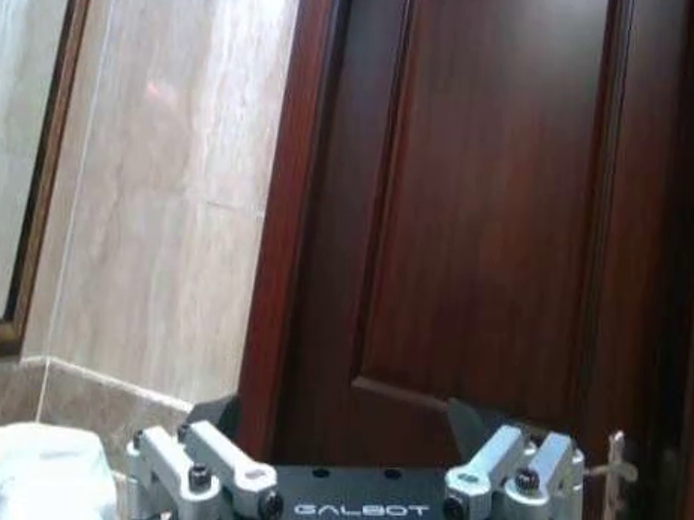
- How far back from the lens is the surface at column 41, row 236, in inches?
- It's 32.5 in away.
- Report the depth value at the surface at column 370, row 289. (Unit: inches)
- I'd estimate 38.9 in.
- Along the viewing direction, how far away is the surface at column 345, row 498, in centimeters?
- The camera is 12.9 cm from the surface at column 345, row 498.
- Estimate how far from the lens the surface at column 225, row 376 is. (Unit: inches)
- It's roughly 35.0 in from the lens.
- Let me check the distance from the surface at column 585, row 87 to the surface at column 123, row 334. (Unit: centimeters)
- approx 97.0 cm
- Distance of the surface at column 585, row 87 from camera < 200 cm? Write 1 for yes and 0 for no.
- 1
